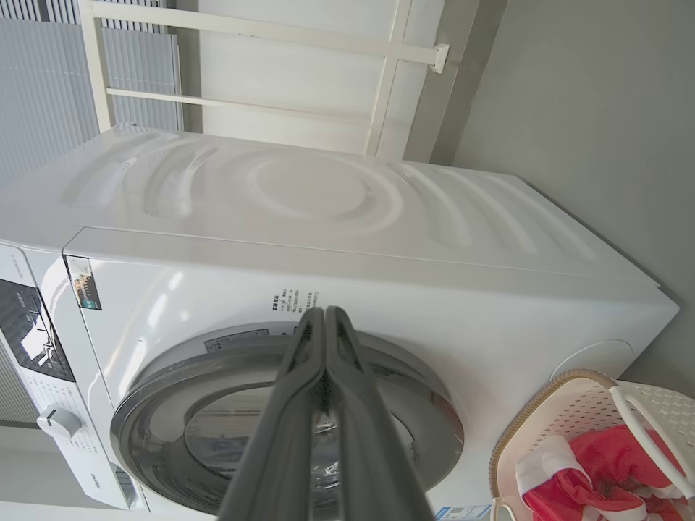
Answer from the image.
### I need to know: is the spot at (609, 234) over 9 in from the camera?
Yep

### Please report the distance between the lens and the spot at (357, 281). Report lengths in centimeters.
37.3 cm

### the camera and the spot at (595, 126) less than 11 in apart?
Nope

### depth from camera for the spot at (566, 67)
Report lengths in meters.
0.730 m

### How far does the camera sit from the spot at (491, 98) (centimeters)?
97.9 cm

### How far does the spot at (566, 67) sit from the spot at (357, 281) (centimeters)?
66.3 cm

